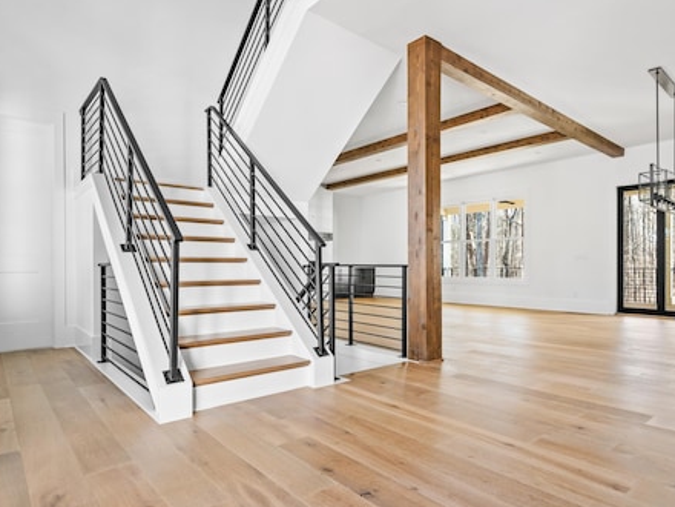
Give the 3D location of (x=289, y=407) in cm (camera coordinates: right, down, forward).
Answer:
(-26, 87, 264)

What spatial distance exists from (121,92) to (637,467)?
5844mm

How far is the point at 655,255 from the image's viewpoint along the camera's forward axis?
704 cm

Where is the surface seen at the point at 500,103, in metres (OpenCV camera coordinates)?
(1.96, -1.78, 5.42)

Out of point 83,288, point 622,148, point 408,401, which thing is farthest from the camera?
point 622,148

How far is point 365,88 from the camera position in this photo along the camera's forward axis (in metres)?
4.51

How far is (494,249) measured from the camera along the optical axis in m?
9.40

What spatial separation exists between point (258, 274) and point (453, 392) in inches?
69.1

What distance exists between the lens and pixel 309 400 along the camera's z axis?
278cm

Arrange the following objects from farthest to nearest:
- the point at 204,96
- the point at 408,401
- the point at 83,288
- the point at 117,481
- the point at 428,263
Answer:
1. the point at 204,96
2. the point at 83,288
3. the point at 428,263
4. the point at 408,401
5. the point at 117,481

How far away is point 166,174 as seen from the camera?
5762 mm

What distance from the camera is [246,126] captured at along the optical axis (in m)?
4.67

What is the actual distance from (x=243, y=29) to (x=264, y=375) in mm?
5170

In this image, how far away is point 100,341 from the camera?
3.78m

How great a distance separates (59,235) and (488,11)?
4.43 m

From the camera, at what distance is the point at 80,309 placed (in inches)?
184

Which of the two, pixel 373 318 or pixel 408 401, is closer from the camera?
pixel 408 401

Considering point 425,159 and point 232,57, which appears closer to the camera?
point 425,159

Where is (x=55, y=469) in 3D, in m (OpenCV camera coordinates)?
(-1.10, 0.85, 1.90)

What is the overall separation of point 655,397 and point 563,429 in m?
0.98

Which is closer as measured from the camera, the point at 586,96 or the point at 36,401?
the point at 36,401

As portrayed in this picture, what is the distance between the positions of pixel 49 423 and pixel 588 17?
4498 mm

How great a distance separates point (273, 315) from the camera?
3498mm
